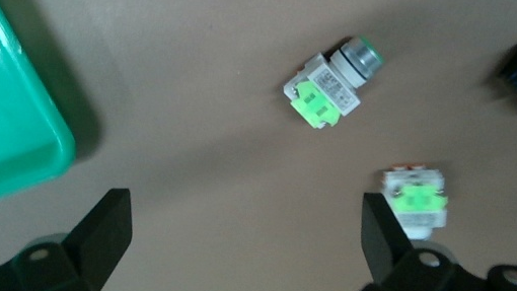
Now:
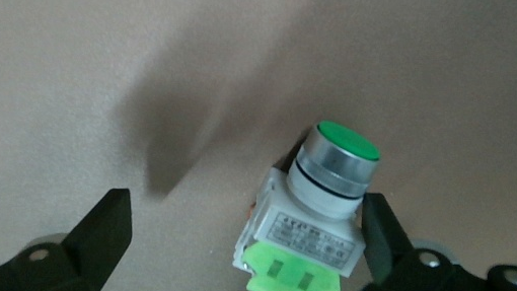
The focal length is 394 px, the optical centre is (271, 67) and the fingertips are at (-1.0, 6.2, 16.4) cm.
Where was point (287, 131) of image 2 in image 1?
[336, 38]
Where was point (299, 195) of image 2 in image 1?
[338, 66]
